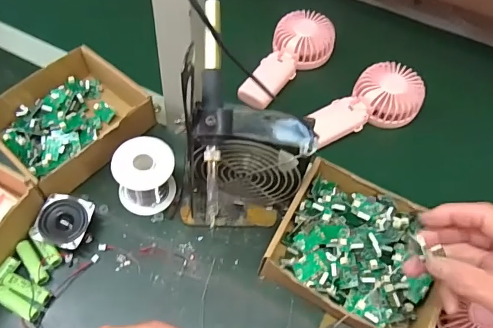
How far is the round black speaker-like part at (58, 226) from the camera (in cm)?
45.7
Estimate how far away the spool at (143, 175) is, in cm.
46.4
